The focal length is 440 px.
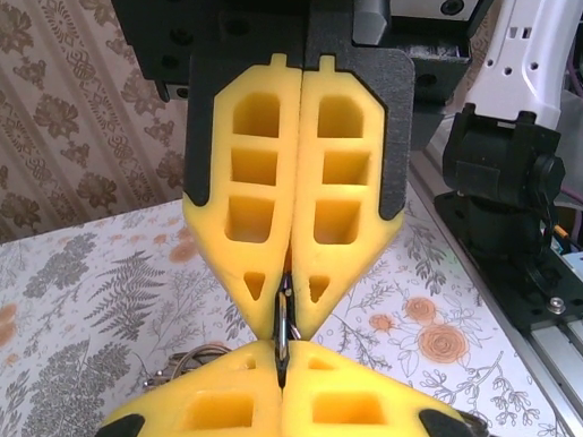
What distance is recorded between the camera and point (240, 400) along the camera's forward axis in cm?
7.2

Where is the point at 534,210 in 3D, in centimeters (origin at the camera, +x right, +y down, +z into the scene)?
(20.8, -0.7, 38.4)

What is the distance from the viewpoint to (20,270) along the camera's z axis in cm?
61.9

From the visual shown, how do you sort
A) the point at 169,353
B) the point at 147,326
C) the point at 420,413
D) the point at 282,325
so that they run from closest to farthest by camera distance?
the point at 420,413
the point at 282,325
the point at 169,353
the point at 147,326

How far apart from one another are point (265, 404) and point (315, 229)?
4.9cm

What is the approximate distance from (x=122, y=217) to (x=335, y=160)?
2.071 feet

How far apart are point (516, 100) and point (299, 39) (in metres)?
0.30

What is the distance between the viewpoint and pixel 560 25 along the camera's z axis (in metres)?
0.33

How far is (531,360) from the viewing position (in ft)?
1.18

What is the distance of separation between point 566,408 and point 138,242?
50.9 centimetres

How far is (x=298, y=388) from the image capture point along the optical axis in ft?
0.24

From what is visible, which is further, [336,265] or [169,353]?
[169,353]

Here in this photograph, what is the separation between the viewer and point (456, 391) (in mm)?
350

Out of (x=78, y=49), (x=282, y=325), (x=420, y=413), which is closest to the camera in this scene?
(x=420, y=413)

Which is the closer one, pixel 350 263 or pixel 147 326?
pixel 350 263

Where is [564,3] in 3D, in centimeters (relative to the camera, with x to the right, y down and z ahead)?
(20.2, -15.9, 32.6)

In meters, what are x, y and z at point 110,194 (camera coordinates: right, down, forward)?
(-0.304, -0.041, 0.726)

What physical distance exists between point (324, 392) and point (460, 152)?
34.3 cm

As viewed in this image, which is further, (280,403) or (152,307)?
(152,307)

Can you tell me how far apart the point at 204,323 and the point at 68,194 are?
0.41m

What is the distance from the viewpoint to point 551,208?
1.244ft

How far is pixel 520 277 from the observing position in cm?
40.9

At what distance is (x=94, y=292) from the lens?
0.54 m
